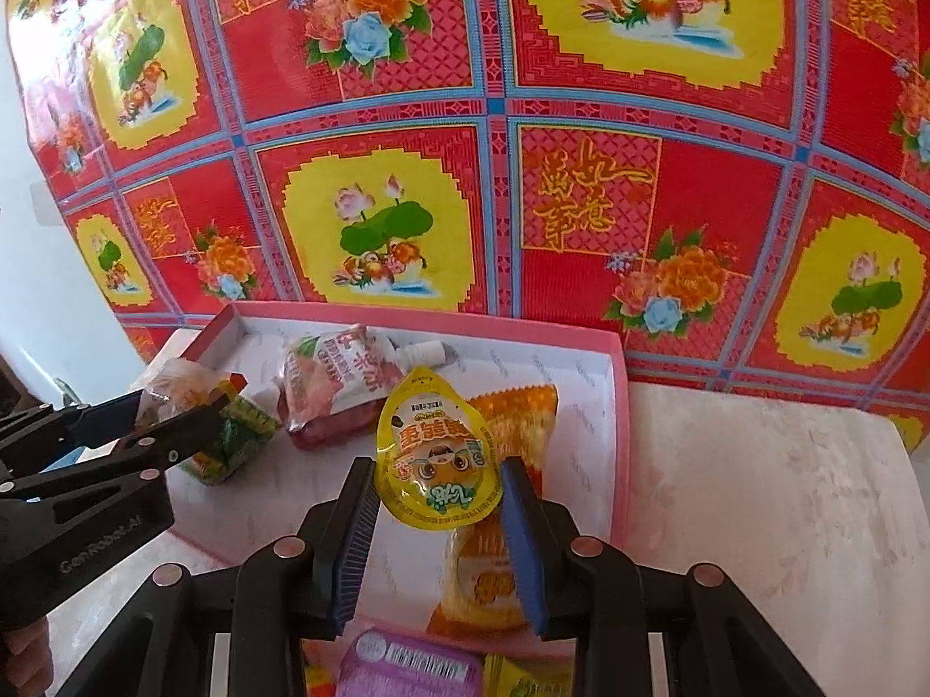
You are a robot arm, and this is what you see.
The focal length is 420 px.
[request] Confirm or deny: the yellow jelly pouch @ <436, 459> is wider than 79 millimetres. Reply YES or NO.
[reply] NO
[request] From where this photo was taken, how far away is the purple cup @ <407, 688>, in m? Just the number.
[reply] 0.118
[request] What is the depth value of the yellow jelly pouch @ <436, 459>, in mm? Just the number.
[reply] 107
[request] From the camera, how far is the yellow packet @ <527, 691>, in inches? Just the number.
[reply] 4.4
